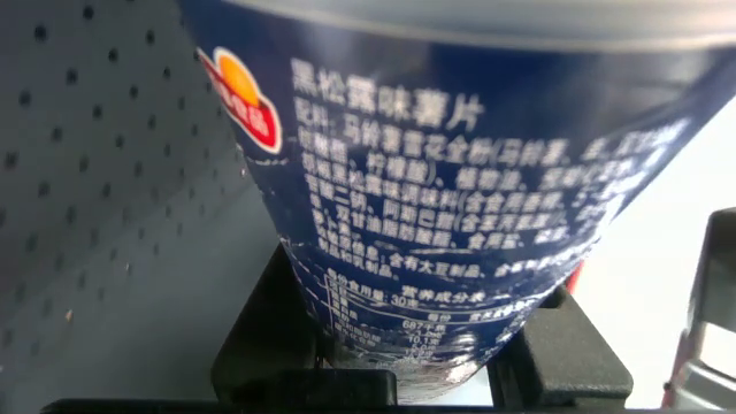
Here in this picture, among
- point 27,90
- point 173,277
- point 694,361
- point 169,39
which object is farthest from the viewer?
point 694,361

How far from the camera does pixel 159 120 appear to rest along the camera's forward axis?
256mm

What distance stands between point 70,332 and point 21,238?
8.7 cm

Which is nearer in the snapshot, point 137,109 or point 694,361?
point 137,109

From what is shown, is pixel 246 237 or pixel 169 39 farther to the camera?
pixel 246 237

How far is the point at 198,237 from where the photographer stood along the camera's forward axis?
327 mm

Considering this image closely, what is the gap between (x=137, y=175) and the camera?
0.260 m

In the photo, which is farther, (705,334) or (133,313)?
(705,334)

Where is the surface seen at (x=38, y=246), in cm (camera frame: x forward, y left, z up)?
(22.5, 20.0, -2.2)

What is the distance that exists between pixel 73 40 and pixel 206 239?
174 millimetres

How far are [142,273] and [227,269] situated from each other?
2.52 inches

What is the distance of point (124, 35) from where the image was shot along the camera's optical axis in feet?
0.706

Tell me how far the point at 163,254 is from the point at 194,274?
3.1 centimetres

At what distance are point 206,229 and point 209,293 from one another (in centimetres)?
6.4

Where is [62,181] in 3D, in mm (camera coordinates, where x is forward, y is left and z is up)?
(221, 182, 17)

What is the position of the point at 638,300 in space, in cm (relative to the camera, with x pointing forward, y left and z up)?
(46.6, -33.6, -11.3)

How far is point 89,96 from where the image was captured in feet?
0.699

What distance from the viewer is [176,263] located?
309mm

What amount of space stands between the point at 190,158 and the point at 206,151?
15mm

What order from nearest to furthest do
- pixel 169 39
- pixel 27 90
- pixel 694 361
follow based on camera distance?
pixel 27 90 → pixel 169 39 → pixel 694 361

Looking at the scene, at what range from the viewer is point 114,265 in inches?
10.83

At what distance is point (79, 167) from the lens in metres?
0.226

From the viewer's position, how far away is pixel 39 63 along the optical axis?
18.9cm
